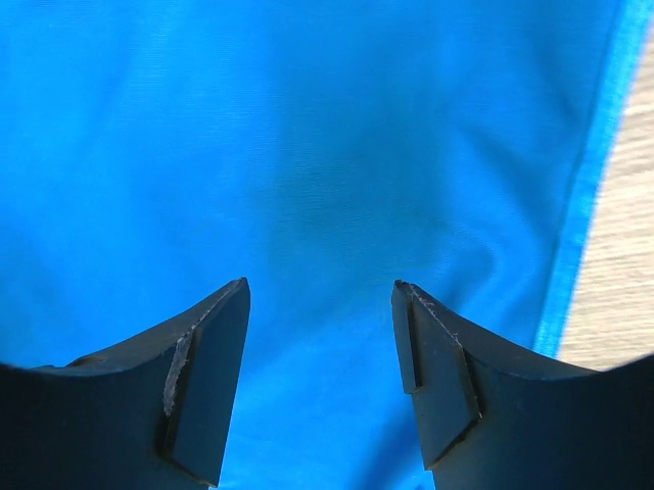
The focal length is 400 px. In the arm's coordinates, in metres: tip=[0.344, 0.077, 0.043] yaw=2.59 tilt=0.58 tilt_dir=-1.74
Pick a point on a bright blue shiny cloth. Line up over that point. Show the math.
Bright blue shiny cloth: pixel (330, 150)
Where the gripper would land: (338, 263)
Offset right in the picture ~ -0.003 m
Offset up in the picture ~ 0.050 m
Picture right, in the arm's axes = (cos(yaw), sin(yaw)) = (cos(2.59), sin(2.59)) = (-0.852, 0.524)
Picture up, in the arm's axes = (-sin(yaw), cos(yaw)) = (-0.524, -0.852)
Move = offset right * picture right + offset up * picture up = -0.003 * (-0.852, 0.524) + 0.050 * (-0.524, -0.852) = (-0.024, -0.044) m
New position = tip + move = (0.344, 0.077) + (-0.024, -0.044) = (0.320, 0.033) m
Length of the move = sqrt((-0.024)**2 + (-0.044)**2) = 0.050 m
Lined up before moving (within 0.02 m)? 0.050 >= 0.02, so no
